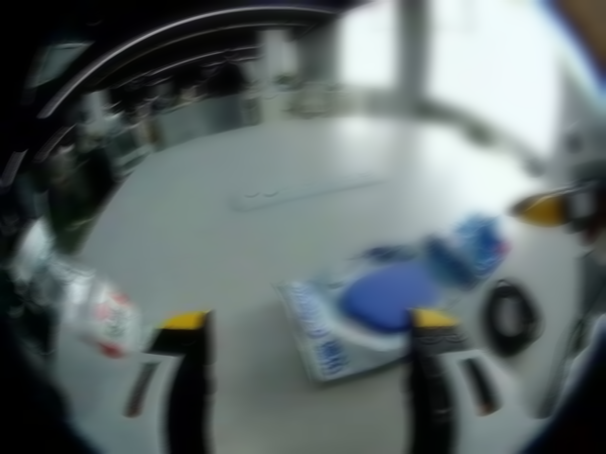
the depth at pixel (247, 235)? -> 26.8 cm
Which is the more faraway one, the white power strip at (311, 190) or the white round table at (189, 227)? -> the white power strip
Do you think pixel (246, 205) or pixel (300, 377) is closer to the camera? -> pixel (300, 377)
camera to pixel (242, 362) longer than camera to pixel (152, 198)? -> no
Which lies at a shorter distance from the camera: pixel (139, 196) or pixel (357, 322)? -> pixel (357, 322)
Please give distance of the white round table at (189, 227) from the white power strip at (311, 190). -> 21.6 cm
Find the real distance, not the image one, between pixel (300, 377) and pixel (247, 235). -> 19.3 cm
